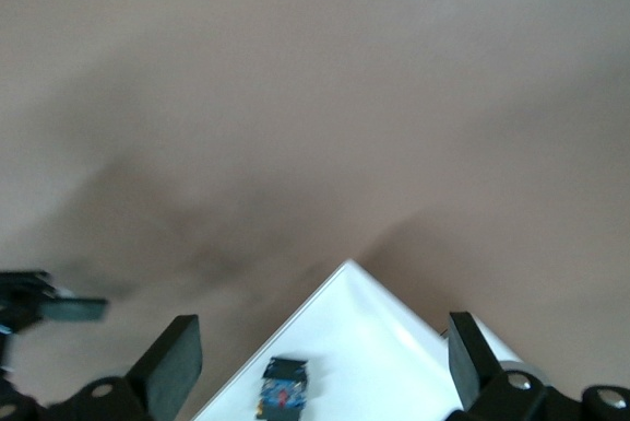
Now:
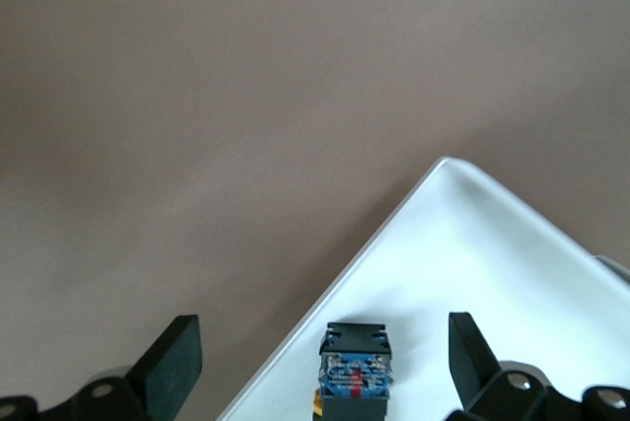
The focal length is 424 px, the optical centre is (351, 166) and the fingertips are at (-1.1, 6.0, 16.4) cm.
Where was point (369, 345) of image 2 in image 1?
[292, 375]
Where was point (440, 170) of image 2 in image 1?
[343, 271]
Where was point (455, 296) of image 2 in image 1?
[351, 347]
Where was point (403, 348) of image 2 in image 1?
[318, 376]
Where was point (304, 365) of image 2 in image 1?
[253, 384]
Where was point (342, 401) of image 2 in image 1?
[274, 408]
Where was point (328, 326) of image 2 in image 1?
[270, 359]
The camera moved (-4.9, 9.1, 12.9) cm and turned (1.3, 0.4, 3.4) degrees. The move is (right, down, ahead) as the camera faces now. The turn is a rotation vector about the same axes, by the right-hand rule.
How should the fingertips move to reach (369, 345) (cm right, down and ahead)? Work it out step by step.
Same point in image 1: (292, 375)
Lens distortion: small
Corrected for the turn = (292, 375) rotated by (-1.3, -0.4, -3.4) degrees = (301, 391)
Parallax in x = 301 - 369 = -68 px
Pixels from centre = 301 - 351 = -50 px
Depth = (focal length * move right - pixels from centre * move ahead) / parallax = (424 * (-4.9) - (-50) * 12.9) / (-68) = (-2077.6 - (-645)) / (-68) = -1432.6 / (-68) = 21.1 cm
Right of the camera = (x - centre x) * depth / focal length = (369 - 351) * 21.1 / 424 = 0.9 cm
Down from the camera = (y - centre y) * depth / focal length = (345 - 166) * 21.1 / 424 = 8.9 cm
From the fingertips = (right, down, depth) - fingertips = (0.9, 8.9, 21.1) - (-1.1, 6.0, 16.4) = (2.0, 2.9, 4.7) cm
Between the fingers? no
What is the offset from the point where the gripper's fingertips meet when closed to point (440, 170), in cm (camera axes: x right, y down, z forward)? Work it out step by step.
Same point in image 1: (343, 271)
Lens distortion: small
Corrected for the turn = (343, 271) rotated by (-1.3, -0.4, -3.4) degrees = (347, 282)
Parallax in y = 282 - 170 = 112 px
Pixels from centre = 282 - 166 = 116 px
Depth = (focal length * move down - pixels from centre * move ahead) / parallax = (424 * 9.1 - 116 * 12.9) / 112 = (3858.4 - 1496.4) / 112 = 2362 / 112 = 21.1 cm
Right of the camera = (x - centre x) * depth / focal length = (440 - 351) * 21.1 / 424 = 4.4 cm
Down from the camera = (y - centre y) * depth / focal length = (170 - 166) * 21.1 / 424 = 0.2 cm
From the fingertips = (right, down, depth) - fingertips = (4.4, 0.2, 21.1) - (-1.1, 6.0, 16.4) = (5.5, -5.8, 4.7) cm
Between the fingers? no
